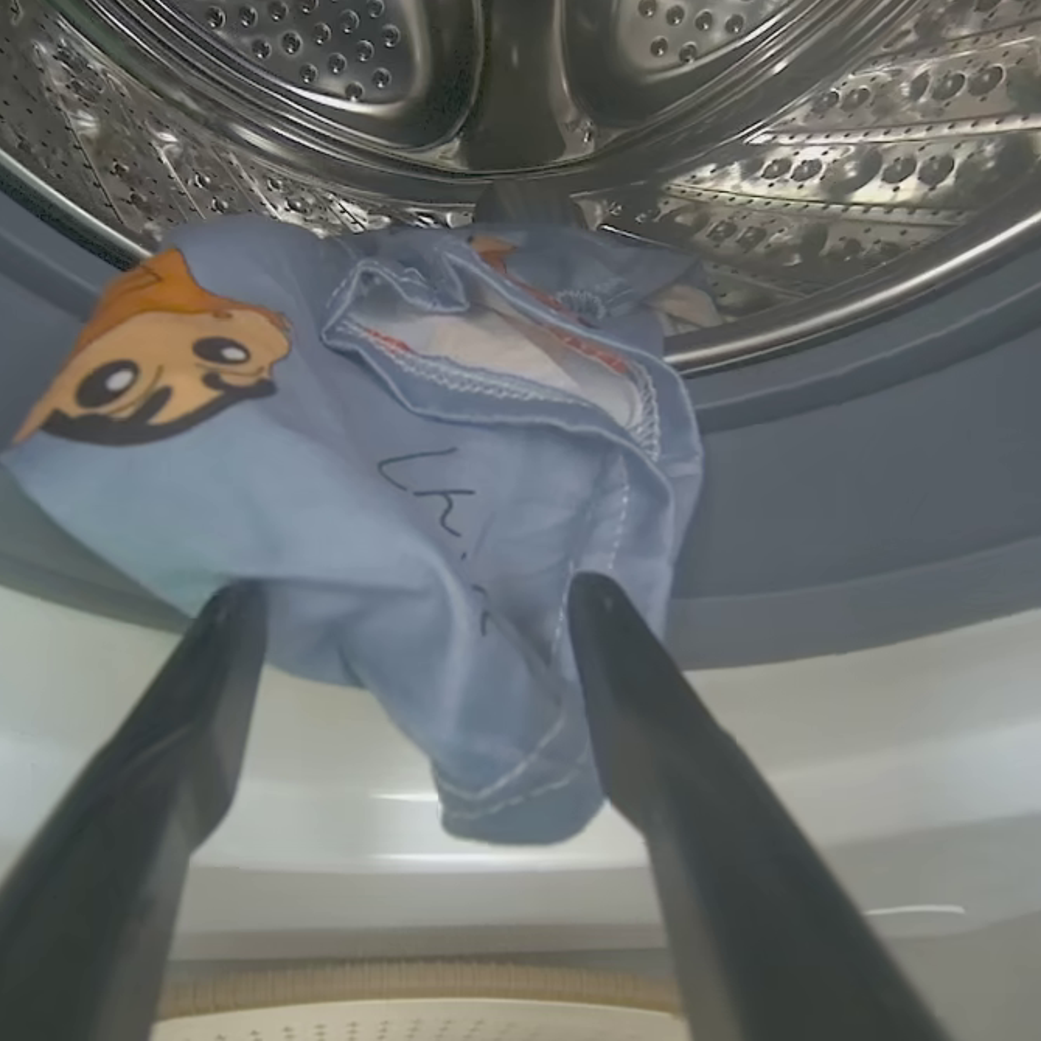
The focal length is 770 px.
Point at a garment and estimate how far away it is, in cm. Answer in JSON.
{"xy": [261, 460], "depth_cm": 10.1}
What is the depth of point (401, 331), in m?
0.154
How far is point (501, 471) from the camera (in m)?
0.133
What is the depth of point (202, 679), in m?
0.084
